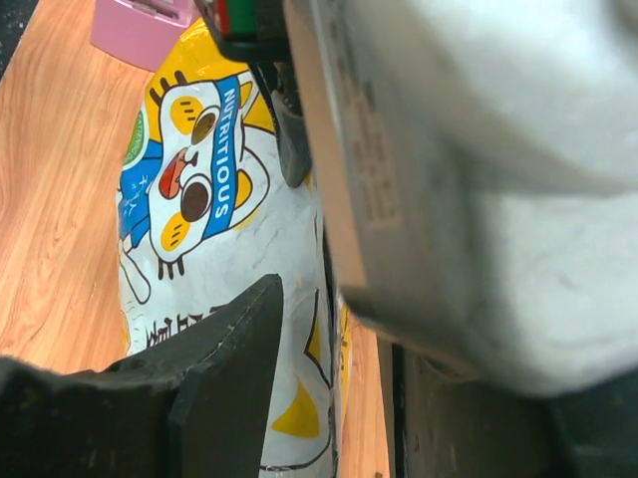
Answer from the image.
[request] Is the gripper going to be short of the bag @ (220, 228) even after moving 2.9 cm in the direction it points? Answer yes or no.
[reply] yes
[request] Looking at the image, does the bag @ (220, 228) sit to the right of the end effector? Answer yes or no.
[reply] no
